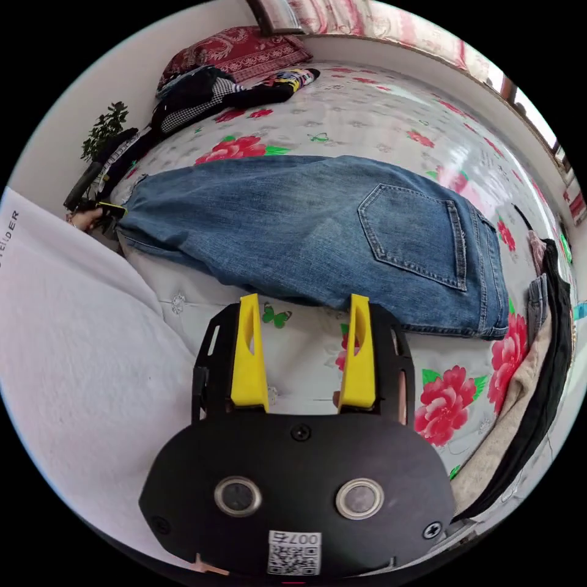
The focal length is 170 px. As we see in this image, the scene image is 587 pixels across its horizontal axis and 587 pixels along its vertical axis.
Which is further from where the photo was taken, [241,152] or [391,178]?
[241,152]

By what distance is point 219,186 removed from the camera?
230mm

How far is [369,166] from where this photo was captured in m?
0.223

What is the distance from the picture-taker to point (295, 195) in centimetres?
22.6

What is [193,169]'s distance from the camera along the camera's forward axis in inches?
10.35

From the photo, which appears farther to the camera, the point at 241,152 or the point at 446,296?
the point at 241,152

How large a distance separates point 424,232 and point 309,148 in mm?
292

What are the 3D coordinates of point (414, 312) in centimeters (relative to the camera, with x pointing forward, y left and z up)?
(18.0, -14.2, -1.3)

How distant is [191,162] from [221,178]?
259 mm

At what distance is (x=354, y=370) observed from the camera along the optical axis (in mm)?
69

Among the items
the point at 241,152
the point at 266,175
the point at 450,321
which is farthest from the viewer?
the point at 241,152

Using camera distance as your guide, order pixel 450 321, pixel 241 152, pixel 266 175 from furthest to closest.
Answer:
pixel 241 152 > pixel 266 175 > pixel 450 321

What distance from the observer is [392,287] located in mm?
186

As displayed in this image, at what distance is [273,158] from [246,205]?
123 mm

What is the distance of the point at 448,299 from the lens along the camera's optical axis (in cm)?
17.9

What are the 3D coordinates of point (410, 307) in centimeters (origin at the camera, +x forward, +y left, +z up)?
(18.1, -13.6, -0.7)

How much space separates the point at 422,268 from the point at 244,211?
26.3cm

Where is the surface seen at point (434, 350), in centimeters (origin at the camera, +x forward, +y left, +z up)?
(19.0, -19.2, -6.8)

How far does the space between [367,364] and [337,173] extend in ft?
0.916

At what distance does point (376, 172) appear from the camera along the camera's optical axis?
0.221 m

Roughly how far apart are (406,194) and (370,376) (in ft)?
0.954

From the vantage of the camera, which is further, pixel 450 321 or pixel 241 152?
pixel 241 152

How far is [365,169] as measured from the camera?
222mm
